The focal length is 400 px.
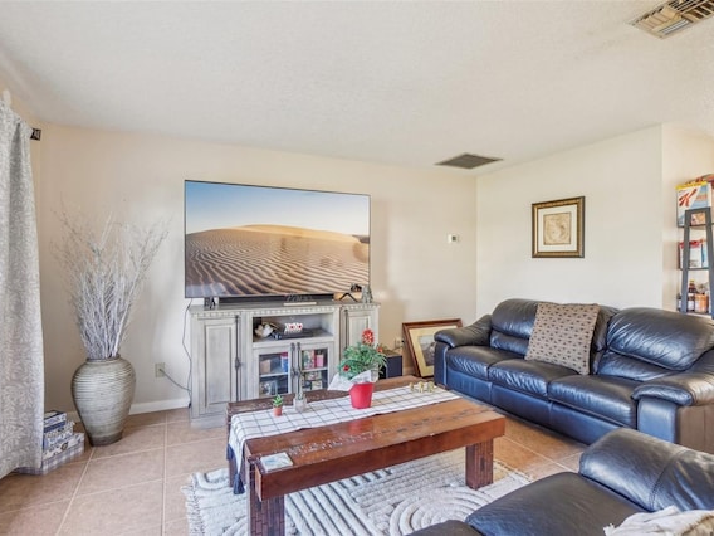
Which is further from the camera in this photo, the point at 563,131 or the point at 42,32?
the point at 563,131

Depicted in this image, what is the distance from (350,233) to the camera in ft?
13.4

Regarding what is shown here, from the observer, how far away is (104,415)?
2.80 m

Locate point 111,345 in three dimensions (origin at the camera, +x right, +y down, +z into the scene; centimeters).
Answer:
(-179, 56, 294)

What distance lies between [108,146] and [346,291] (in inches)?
96.8

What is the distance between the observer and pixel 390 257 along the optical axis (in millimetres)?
4570

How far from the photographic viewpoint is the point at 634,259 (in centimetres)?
340

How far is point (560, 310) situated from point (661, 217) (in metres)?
1.07

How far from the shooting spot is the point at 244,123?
3.21 meters

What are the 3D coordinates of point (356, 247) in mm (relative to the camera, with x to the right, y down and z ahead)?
(-5, -214, 4141)

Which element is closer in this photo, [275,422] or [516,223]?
[275,422]

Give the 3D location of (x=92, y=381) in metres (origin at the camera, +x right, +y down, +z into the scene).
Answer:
(-1.82, 0.78, 2.78)

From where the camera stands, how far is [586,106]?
9.29ft

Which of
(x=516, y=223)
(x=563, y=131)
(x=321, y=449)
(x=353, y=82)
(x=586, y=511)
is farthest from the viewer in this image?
(x=516, y=223)

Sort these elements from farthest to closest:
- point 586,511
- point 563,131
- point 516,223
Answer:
1. point 516,223
2. point 563,131
3. point 586,511

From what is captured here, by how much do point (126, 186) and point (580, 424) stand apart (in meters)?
3.98

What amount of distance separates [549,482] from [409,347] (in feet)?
10.00

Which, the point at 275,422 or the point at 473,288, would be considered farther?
the point at 473,288

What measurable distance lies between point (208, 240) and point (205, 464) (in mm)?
1794

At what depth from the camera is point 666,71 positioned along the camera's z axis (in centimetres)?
231

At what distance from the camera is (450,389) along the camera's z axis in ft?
12.5

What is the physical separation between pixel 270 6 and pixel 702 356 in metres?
3.32

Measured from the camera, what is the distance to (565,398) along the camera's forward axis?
2.77m
